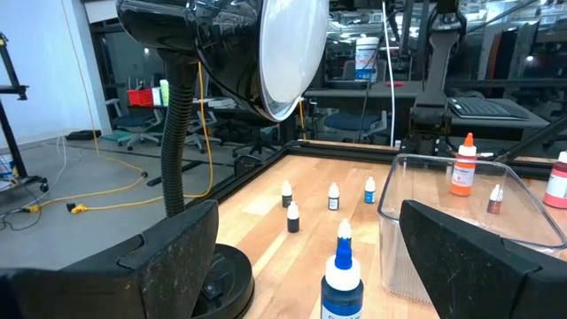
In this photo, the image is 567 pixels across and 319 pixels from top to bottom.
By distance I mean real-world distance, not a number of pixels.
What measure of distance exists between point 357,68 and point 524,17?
2.458 meters

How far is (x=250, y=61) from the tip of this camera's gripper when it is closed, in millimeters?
110

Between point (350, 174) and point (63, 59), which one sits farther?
point (63, 59)

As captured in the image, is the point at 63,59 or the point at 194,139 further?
the point at 63,59

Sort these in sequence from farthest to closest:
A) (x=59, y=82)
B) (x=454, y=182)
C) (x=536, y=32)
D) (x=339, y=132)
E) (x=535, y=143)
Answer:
(x=59, y=82) → (x=536, y=32) → (x=339, y=132) → (x=535, y=143) → (x=454, y=182)

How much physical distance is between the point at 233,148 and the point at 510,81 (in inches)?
102.23

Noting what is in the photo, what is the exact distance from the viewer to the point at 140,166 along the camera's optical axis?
236.5 centimetres

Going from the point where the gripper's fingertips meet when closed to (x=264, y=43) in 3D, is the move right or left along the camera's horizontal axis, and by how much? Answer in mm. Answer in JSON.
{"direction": "left", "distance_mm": 23}

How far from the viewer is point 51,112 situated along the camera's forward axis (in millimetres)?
3087

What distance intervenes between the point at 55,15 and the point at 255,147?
8.791 feet

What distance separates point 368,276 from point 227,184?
34.6 cm

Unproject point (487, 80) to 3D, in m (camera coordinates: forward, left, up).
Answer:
(2.645, -1.880, 0.771)

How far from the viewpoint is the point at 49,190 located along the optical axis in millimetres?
1929

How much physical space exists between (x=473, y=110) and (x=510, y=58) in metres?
2.342

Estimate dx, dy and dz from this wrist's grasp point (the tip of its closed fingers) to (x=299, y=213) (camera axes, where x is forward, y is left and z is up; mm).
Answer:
(390, -13, -70)

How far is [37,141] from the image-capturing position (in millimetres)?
3005

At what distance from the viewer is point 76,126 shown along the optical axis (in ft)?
10.827

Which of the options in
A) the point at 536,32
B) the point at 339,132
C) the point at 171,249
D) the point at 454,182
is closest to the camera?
the point at 171,249

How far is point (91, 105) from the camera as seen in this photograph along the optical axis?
3371 mm

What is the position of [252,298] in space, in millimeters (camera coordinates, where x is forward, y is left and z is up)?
(321, 37, -152)

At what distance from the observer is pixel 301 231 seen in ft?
1.468

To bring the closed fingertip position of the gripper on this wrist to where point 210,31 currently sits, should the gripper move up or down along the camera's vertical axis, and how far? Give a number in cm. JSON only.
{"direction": "up", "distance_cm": 10.8}

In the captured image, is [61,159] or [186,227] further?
[61,159]

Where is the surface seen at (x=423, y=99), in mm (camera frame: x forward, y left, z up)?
(670, -322, 148)

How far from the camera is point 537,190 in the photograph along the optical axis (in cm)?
56.0

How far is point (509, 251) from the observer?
66 mm

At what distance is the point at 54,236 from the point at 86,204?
1.118 feet
